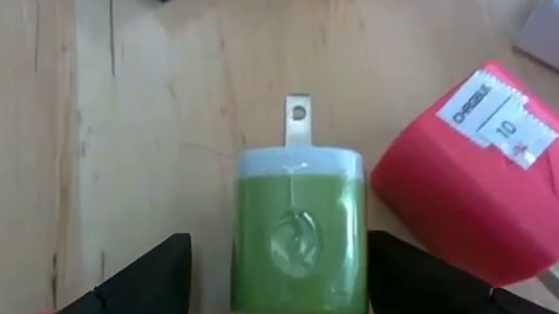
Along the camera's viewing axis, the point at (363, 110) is 5.2 in out.
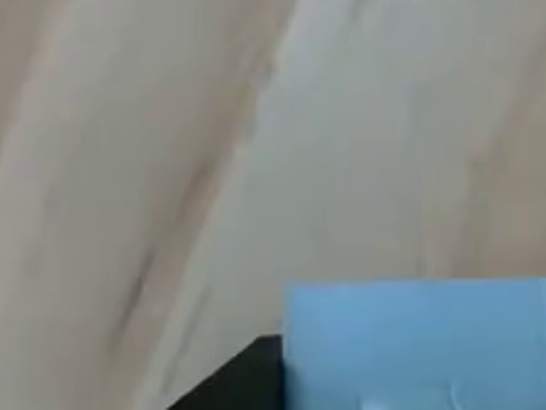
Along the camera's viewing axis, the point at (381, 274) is 5.4 in out.
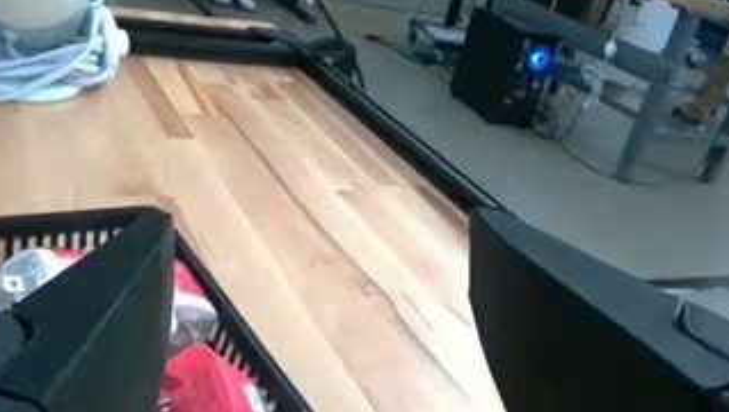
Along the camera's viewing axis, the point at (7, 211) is 16.7 in out.
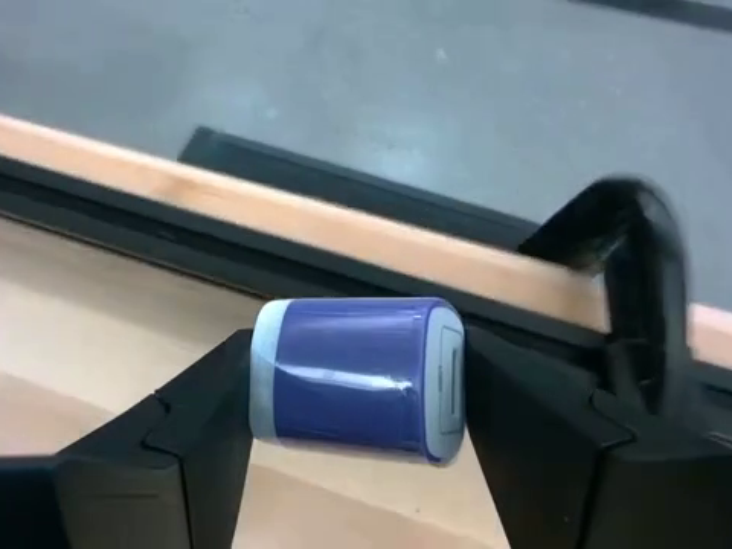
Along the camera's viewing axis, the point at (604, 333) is 6.4 in out.
